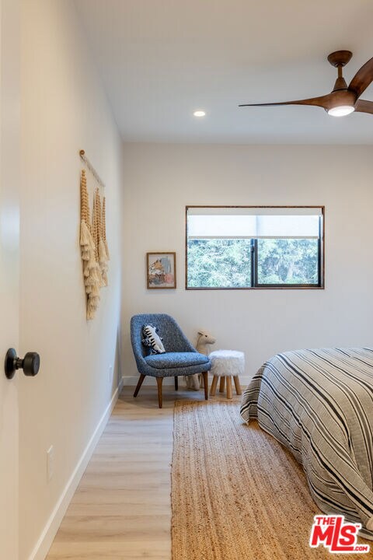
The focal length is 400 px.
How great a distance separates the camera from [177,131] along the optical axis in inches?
164

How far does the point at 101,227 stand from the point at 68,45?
122 cm

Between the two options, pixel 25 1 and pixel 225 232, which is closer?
pixel 25 1

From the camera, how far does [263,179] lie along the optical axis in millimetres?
4559

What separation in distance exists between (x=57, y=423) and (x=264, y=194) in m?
3.49

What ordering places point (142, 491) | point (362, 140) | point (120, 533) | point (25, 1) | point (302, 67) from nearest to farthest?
point (25, 1) → point (120, 533) → point (142, 491) → point (302, 67) → point (362, 140)

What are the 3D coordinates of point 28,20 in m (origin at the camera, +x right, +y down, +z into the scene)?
(-0.59, -0.97, 1.48)

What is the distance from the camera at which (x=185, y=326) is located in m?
4.52

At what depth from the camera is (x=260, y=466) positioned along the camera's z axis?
2490 mm

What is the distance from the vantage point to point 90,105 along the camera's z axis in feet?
8.84

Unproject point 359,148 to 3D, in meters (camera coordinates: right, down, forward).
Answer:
(2.00, -1.52, 4.58)

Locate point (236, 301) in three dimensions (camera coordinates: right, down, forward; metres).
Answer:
(0.58, 0.25, 4.55)

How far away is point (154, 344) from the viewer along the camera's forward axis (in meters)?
4.03

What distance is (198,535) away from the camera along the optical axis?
1.81 metres

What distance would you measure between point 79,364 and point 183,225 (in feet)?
8.21

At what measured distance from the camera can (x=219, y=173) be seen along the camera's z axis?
4.54 meters

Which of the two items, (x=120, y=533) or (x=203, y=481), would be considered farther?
(x=203, y=481)

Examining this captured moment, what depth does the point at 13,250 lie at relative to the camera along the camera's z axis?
957 millimetres

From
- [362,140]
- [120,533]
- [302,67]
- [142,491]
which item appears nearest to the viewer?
[120,533]

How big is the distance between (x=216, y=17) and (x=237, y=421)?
2898 millimetres

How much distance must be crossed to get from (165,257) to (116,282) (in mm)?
710

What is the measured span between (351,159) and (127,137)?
2.57 m

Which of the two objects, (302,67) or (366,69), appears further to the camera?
(302,67)
